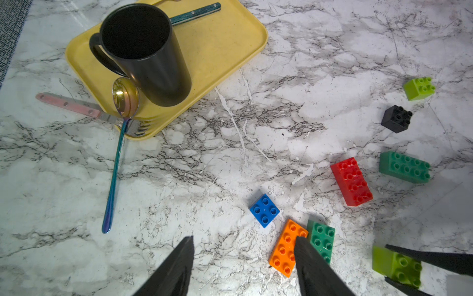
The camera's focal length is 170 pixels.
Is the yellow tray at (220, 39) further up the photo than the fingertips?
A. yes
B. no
A.
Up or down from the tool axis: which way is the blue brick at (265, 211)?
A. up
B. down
B.
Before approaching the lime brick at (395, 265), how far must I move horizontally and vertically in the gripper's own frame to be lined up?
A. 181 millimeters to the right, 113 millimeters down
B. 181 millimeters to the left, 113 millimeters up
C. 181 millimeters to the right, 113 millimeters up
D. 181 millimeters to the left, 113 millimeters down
A.
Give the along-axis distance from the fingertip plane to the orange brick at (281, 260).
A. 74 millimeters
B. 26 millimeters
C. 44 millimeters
A.
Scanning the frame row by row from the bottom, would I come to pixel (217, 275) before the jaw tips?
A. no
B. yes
B.
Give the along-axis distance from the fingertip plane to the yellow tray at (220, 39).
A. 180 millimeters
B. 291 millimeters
B.
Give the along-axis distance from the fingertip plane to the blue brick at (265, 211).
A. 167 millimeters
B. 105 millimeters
B.
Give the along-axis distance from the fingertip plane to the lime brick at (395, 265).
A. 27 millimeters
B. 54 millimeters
B.
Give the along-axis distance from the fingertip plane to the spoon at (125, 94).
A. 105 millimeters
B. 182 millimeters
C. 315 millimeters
B.
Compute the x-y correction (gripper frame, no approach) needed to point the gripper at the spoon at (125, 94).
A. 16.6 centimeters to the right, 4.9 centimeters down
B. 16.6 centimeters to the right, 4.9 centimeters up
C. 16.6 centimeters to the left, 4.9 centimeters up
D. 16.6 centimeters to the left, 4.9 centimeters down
C.
